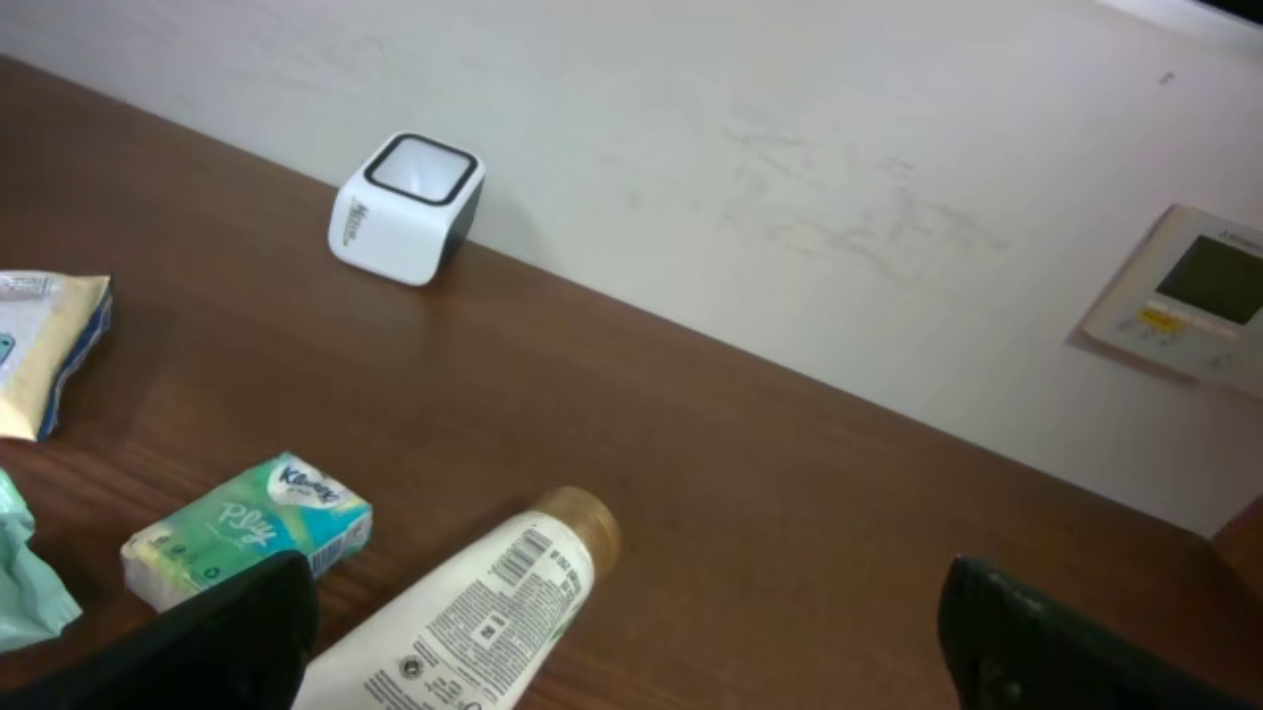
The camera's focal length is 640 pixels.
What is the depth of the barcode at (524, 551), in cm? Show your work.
Physical size ≈ 2.4 cm
Edges: (501, 579), (540, 534)
Size in the image = √((540 - 501)² + (579 - 534)²) = 60 px
Distance from the camera = focal length × physical size / size in the image = 640 × 2.4 / 60 = 25.6 cm
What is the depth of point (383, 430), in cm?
36.5
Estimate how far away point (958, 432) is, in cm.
63.3
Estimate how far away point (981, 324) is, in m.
0.58
